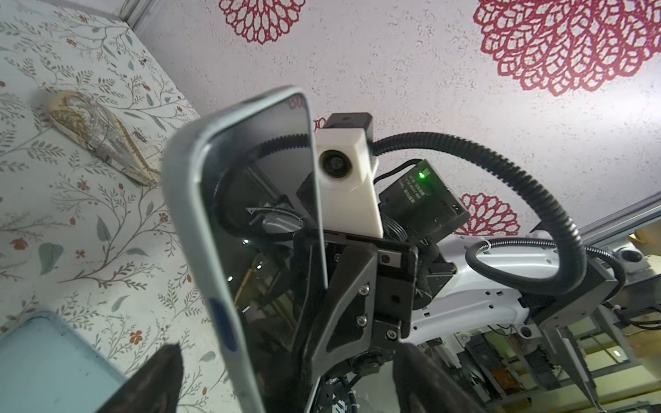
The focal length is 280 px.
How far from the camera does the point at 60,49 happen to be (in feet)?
1.173

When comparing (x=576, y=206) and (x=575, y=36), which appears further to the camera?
(x=576, y=206)

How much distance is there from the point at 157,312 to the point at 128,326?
0.034 meters

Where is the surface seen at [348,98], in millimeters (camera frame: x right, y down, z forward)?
(37, -235, 648)

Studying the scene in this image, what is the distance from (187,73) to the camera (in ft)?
2.099

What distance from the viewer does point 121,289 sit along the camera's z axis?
0.272 m

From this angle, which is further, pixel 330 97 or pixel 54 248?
pixel 330 97

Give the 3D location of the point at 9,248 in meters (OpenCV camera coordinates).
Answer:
(-0.284, 0.035, 0.207)

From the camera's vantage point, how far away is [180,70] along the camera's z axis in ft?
2.090

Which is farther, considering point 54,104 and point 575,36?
point 575,36

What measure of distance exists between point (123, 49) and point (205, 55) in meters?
0.179

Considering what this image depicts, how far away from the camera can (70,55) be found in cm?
36.8

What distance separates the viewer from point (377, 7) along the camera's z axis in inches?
22.76

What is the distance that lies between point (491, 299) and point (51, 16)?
0.770m

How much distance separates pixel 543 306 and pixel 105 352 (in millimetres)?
516

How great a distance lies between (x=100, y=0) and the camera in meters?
0.502

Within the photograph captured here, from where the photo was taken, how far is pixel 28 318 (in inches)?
7.74

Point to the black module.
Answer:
[416,196]
